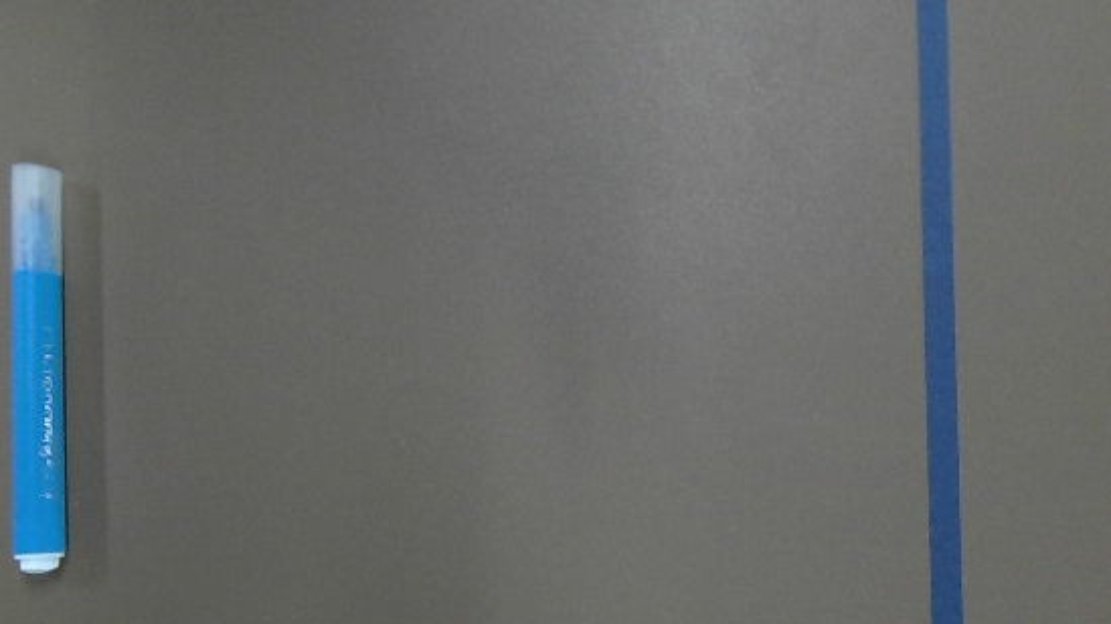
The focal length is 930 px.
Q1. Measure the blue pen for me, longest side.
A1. 133 mm

